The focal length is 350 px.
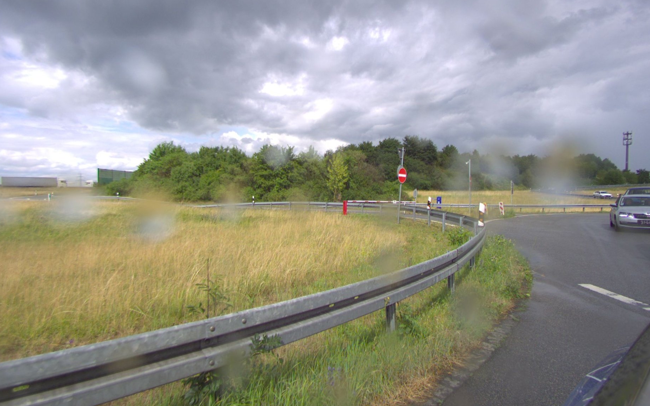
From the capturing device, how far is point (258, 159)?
53.1 m

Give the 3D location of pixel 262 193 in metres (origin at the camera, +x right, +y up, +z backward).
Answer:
(-9.12, 1.40, -50.90)

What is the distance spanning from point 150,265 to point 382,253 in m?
5.98

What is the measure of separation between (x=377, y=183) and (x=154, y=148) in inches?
1749

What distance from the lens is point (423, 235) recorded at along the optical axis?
1344 centimetres

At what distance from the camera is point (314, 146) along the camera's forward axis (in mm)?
55016

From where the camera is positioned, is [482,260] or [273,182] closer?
[482,260]

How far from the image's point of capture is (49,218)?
67.7ft

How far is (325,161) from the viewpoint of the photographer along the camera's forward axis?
53.1 metres

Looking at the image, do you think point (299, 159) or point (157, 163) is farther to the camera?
point (157, 163)

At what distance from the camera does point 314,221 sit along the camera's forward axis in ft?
65.5

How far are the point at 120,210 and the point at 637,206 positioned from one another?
3238 centimetres

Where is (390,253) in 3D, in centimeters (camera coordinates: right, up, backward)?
(185, -138, -1006)

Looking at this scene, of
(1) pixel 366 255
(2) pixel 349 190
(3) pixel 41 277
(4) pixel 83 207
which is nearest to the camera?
(3) pixel 41 277

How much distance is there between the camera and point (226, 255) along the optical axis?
9.28 meters

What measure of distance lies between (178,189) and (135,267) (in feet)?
160

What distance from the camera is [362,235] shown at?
13.7 m

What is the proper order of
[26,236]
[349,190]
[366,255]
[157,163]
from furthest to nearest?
[157,163]
[349,190]
[26,236]
[366,255]

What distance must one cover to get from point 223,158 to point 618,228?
179 feet

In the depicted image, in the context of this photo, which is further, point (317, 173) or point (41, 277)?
point (317, 173)

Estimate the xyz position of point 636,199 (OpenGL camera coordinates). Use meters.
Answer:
(12.88, 0.14, -14.93)

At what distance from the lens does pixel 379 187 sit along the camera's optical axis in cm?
4979

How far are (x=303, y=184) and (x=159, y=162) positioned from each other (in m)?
31.6
